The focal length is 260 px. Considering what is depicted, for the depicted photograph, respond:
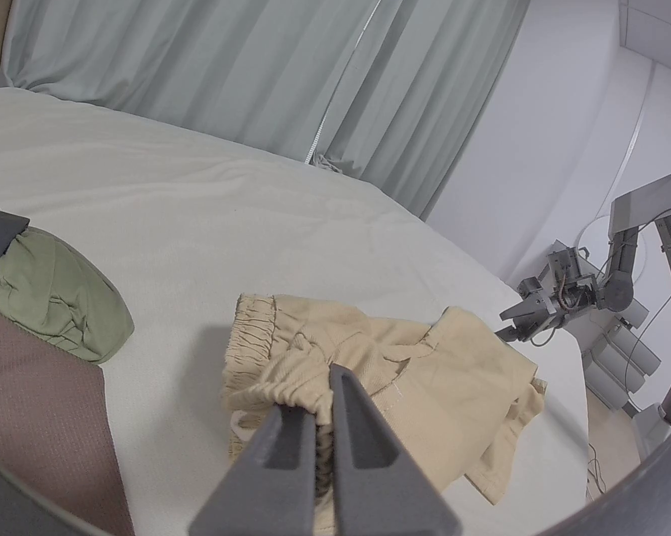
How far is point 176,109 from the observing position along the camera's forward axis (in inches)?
31.46

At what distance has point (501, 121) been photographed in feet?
5.739

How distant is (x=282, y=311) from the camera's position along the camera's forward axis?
0.185 meters

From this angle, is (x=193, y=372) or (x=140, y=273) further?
(x=140, y=273)

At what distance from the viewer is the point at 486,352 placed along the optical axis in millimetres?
300

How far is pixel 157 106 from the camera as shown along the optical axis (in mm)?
745

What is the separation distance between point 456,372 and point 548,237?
91.99 inches

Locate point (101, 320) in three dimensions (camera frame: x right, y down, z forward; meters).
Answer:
(-0.178, 0.047, 0.156)

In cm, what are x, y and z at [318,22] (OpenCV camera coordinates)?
(-5.7, -105.1, 82.8)

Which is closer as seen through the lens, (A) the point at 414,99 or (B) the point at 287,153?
(B) the point at 287,153

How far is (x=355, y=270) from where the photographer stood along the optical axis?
49.1 centimetres

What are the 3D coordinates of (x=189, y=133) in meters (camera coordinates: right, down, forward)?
(-0.535, -0.484, 0.791)

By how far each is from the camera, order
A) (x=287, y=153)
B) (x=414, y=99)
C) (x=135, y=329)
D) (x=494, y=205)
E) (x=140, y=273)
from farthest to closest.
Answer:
(x=494, y=205) > (x=414, y=99) > (x=287, y=153) > (x=140, y=273) > (x=135, y=329)

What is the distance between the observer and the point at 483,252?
6.836 ft

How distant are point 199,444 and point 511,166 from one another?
244.8 cm

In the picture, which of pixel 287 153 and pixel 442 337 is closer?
pixel 442 337

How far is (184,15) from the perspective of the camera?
58.4 cm

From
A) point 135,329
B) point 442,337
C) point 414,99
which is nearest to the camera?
point 135,329

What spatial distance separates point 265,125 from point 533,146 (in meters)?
2.065

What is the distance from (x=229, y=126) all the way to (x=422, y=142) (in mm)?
1285

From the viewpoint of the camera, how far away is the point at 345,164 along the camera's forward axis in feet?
4.737

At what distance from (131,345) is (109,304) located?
3.8cm

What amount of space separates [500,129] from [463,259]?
156.5cm
